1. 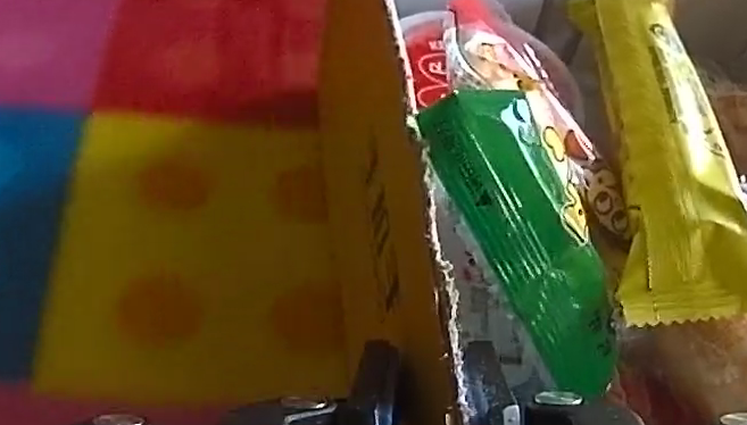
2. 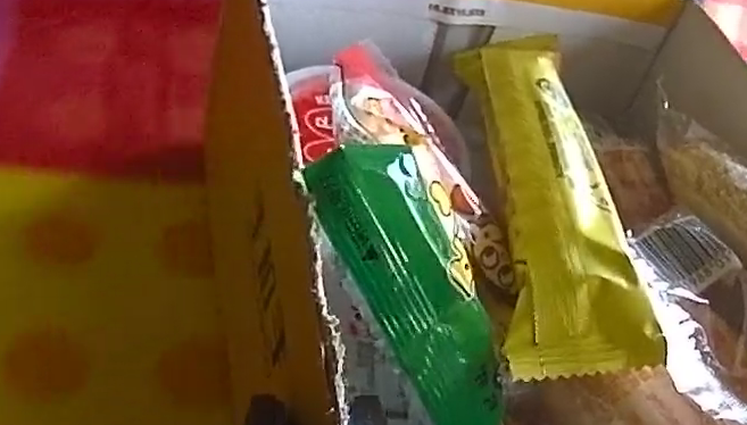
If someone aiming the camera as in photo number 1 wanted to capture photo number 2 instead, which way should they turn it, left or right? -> right
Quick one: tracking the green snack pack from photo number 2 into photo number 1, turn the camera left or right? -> right
